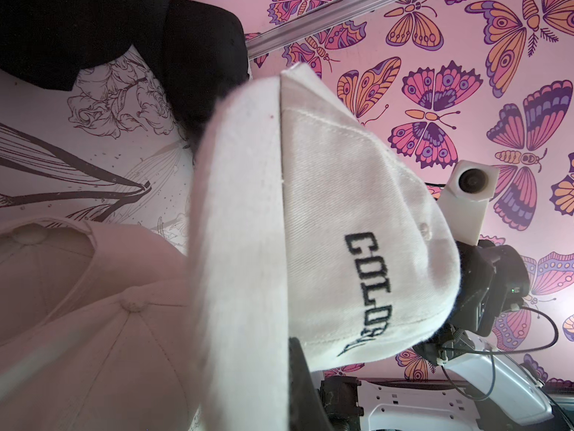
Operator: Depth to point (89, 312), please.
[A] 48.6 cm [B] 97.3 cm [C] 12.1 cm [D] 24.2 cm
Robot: [C] 12.1 cm
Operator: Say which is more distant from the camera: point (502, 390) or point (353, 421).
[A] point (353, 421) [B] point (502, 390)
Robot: [A] point (353, 421)
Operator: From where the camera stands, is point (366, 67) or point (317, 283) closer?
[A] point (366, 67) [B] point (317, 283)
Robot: [B] point (317, 283)
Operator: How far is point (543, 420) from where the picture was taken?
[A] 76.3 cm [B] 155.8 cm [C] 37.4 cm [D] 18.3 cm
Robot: [C] 37.4 cm
